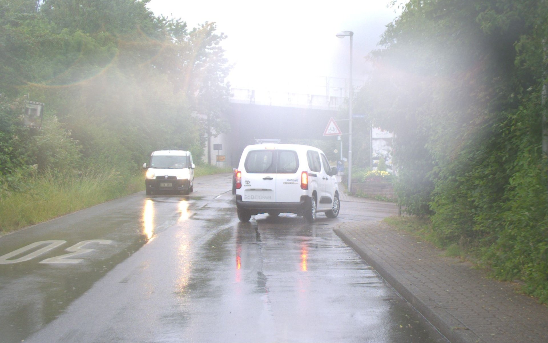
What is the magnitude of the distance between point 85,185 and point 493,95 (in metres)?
18.2

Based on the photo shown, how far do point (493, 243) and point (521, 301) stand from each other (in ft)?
11.4

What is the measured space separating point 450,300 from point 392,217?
11516mm

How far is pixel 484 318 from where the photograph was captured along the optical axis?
27.3 feet

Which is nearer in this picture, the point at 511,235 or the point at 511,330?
the point at 511,330

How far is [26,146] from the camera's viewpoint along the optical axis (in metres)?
26.5

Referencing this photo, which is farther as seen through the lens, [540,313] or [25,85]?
[25,85]

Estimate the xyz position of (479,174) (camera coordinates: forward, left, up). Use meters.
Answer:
(12.45, -2.63, -0.08)

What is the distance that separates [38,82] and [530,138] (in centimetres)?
1976

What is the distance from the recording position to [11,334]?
8525mm

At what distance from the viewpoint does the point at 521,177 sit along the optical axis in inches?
463

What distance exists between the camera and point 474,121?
554 inches

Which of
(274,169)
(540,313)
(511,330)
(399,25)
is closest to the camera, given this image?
(511,330)

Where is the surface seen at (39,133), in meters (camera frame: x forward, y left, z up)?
(27.86, 6.63, 0.97)

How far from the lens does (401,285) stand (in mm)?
11291

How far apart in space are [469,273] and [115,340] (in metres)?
4.89

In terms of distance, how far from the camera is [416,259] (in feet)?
43.1

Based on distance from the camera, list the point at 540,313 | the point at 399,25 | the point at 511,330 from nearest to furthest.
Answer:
the point at 511,330 → the point at 540,313 → the point at 399,25

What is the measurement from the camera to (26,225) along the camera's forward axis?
20830 millimetres

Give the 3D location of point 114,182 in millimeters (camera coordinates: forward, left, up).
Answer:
(32900, 5300, -488)

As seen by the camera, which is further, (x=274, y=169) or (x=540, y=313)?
(x=274, y=169)

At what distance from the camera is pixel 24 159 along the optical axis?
86.7ft

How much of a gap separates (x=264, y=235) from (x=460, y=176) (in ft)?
25.1
